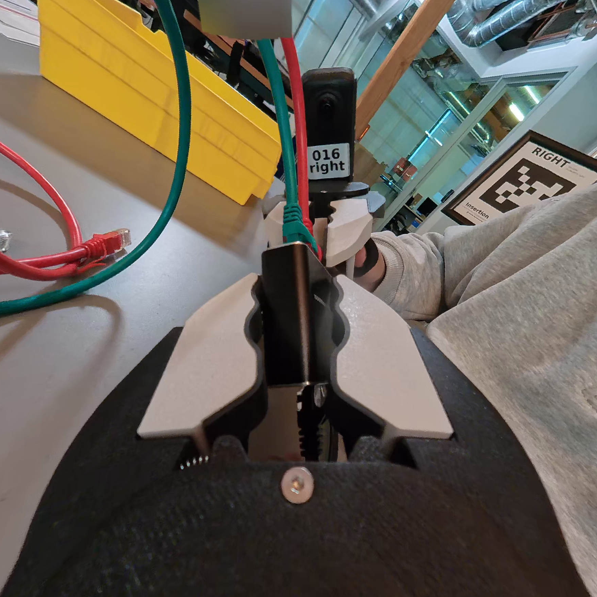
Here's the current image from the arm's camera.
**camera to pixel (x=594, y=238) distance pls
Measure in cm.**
Its depth is about 25.4 cm.

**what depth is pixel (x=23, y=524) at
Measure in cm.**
The camera is 9.6 cm from pixel (x=23, y=524).

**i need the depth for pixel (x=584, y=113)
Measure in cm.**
231.8 cm from the camera.

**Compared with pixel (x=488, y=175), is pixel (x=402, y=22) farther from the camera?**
Yes.

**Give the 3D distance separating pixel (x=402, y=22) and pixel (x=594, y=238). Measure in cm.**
Just about 562.6 cm.

